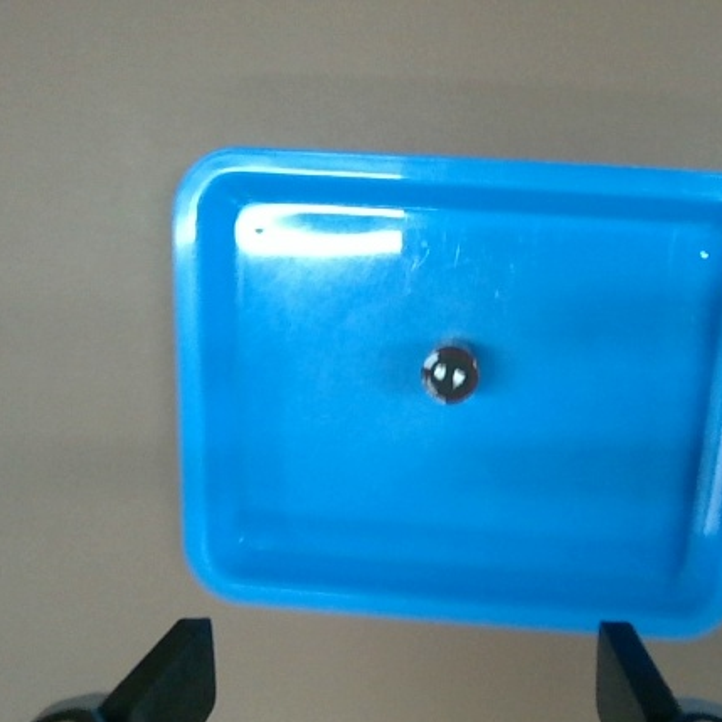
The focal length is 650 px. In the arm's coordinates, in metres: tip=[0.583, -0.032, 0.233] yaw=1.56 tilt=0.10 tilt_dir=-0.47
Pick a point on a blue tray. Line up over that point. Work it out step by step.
Blue tray: pixel (615, 302)
Where the gripper would land: (447, 442)
Error right in the picture ≈ 0.099 m
Error up in the picture ≈ 0.084 m
Picture right, in the arm's axes = (cos(yaw), sin(yaw)) = (cos(1.56), sin(1.56)) = (0.011, 1.000)
Picture up, in the arm's axes = (-sin(yaw), cos(yaw)) = (-1.000, 0.011)
Move = error right × picture right + error up × picture up = 0.099 × (0.011, 1.000) + 0.084 × (-1.000, 0.011) = (-0.083, 0.100) m
New position = tip + move = (0.583, -0.032) + (-0.083, 0.100) = (0.500, 0.068) m
Length of the move = √((-0.083)² + 0.100²) = 0.130 m
Lined up to begin with (within 0.02 m)? 0.130 ≥ 0.02, so no
